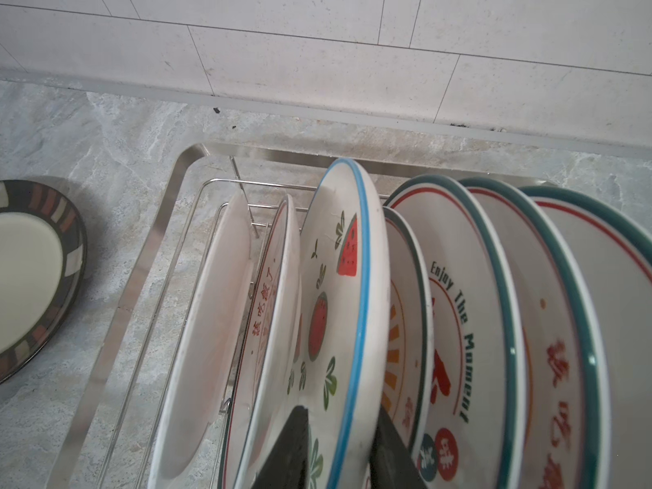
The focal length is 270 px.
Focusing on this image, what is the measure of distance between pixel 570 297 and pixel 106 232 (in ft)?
1.353

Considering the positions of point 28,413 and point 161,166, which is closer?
point 28,413

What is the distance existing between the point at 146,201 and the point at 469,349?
1.232 ft

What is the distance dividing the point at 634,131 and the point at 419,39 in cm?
31.8

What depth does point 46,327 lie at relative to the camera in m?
0.262

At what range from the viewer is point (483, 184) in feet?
0.436

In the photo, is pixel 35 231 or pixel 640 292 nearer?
pixel 640 292

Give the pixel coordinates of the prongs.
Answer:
(268, 206)

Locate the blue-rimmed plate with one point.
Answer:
[344, 296]

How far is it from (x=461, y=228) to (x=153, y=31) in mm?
452

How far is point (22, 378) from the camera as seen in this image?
0.264 metres

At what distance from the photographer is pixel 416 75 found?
0.365 metres

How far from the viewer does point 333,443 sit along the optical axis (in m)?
0.075

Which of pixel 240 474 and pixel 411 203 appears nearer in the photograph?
pixel 240 474

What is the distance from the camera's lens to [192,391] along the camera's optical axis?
10.7cm

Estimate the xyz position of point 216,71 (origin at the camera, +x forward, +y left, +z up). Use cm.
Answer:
(40.7, 15.4, 22.7)

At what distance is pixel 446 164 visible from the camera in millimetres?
358

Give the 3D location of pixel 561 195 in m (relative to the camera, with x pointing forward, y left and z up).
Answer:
(0.127, -0.110, 0.021)

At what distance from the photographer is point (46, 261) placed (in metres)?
0.297
